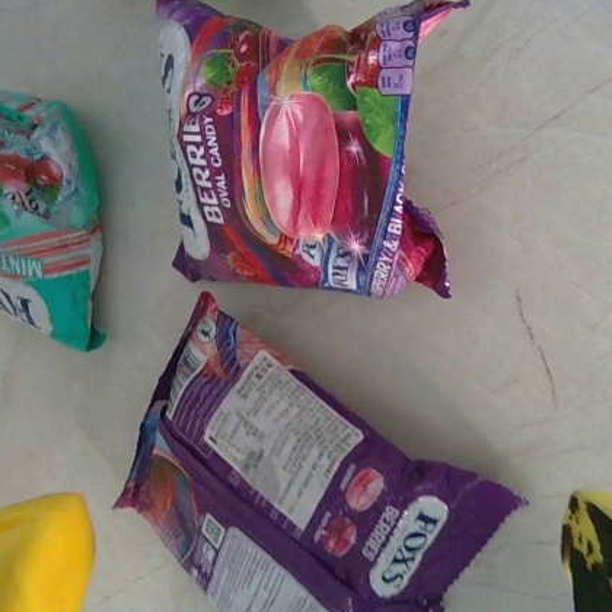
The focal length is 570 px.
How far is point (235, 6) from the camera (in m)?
0.286
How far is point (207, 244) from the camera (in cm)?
24.9
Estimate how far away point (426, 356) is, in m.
0.233
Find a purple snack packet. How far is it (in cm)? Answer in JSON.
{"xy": [270, 453], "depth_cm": 23.1}
